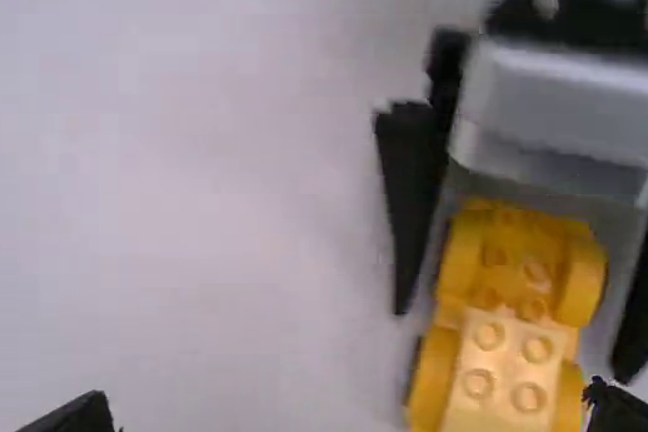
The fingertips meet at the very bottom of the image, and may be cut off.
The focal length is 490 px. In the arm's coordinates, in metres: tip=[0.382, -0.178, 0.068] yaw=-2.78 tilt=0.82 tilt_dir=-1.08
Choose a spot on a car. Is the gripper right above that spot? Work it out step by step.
Car: at (514, 253)
Spot straight below the gripper: (389, 416)
Gap right in the image ≈ 0.051 m
Gap up in the image ≈ 0.059 m
Image right, in the arm's axes = (cos(yaw), sin(yaw)) = (cos(-2.78), sin(-2.78)) = (-0.935, -0.354)
Image up, in the arm's axes = (-sin(yaw), cos(yaw)) = (0.354, -0.935)
Move = gap right · image right + gap up · image up = 0.051 · (-0.935, -0.354) + 0.059 · (0.354, -0.935) = (-0.027, -0.073) m
New position = tip + move = (0.382, -0.178) + (-0.027, -0.073) = (0.355, -0.251) m
Distance to move = √((-0.027)² + (-0.073)²) = 0.078 m
Lined up (within 0.02 m)? 0.078 ≥ 0.02, so no
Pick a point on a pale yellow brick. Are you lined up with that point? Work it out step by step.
Pale yellow brick: at (504, 375)
Spot straight below the gripper: (389, 416)
Gap right in the image ≈ 0.040 m
Gap up in the image ≈ 0.013 m
Image right, in the arm's axes = (cos(yaw), sin(yaw)) = (cos(-2.78), sin(-2.78)) = (-0.935, -0.354)
Image up, in the arm's axes = (-sin(yaw), cos(yaw)) = (0.354, -0.935)
Move = gap right · image right + gap up · image up = 0.040 · (-0.935, -0.354) + 0.013 · (0.354, -0.935) = (-0.033, -0.026) m
New position = tip + move = (0.382, -0.178) + (-0.033, -0.026) = (0.349, -0.204) m
Distance to move = √((-0.033)² + (-0.026)²) = 0.042 m
Lined up (within 0.02 m)? 0.042 ≥ 0.02, so no
